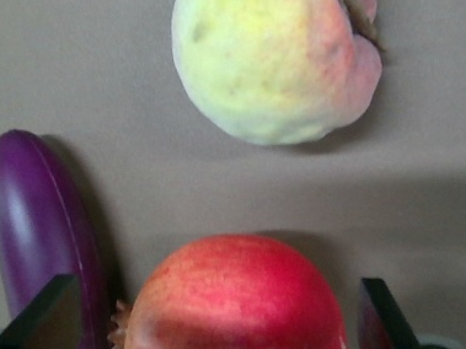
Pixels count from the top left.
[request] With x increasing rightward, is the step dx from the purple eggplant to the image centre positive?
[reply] yes
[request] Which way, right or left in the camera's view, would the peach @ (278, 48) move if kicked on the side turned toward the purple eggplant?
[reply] right
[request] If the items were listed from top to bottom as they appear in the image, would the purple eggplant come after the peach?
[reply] yes
